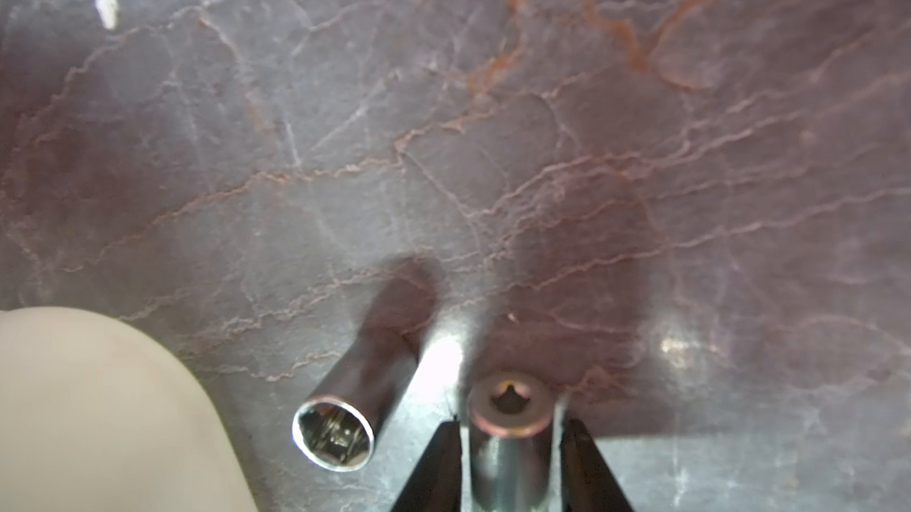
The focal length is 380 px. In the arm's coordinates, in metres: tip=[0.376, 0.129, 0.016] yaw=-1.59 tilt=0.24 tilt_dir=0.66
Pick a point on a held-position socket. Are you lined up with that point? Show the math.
Held-position socket: at (509, 483)
Spot straight below the gripper: (507, 447)
Gap right in the picture ~ 0.002 m
Gap up in the picture ~ 0.003 m
Picture right, in the arm's axes = (cos(yaw), sin(yaw)) = (cos(-1.59), sin(-1.59)) = (-0.019, -1.000)
Picture up, in the arm's axes = (-sin(yaw), cos(yaw)) = (1.000, -0.019)
Move = gap right * picture right + gap up * picture up = 0.002 * (-0.019, -1.000) + 0.003 * (1.000, -0.019) = (0.003, -0.002) m
New position = tip + move = (0.376, 0.129) + (0.003, -0.002) = (0.379, 0.127) m
Length of the move = sqrt(0.003**2 + (-0.002)**2) = 0.004 m
Lined up (within 0.02 m)? 0.004 < 0.02, so yes
